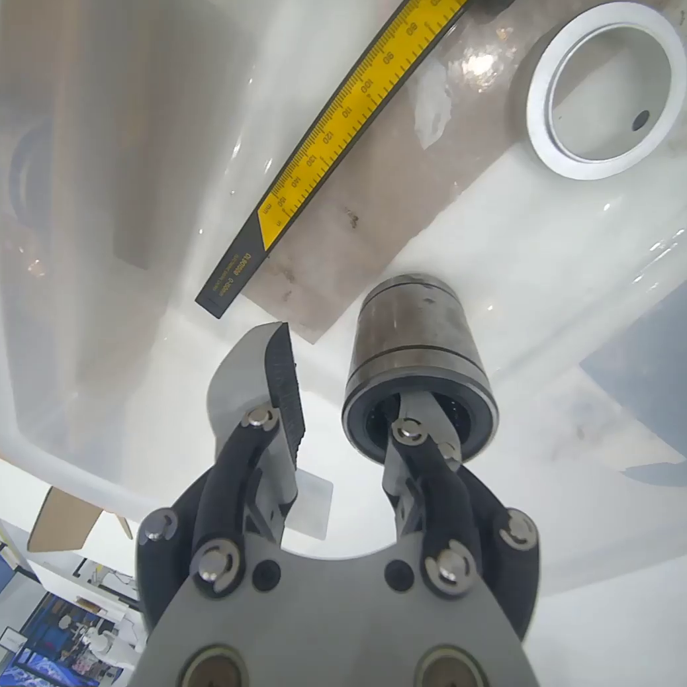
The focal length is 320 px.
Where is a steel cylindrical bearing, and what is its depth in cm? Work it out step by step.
Pixel: (412, 333)
Endpoints: (350, 369), (482, 366)
Apparent span = √((482 − 350)² + (369 − 366)²) = 132 px
Physical span ≈ 4.6 cm
Distance = focal length × physical span / apparent span = 320 × 4.6 / 132 = 11.2 cm
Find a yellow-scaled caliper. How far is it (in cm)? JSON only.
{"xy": [339, 120], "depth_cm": 11.0}
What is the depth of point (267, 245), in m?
0.142
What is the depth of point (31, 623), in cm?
354.3
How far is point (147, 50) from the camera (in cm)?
10.9
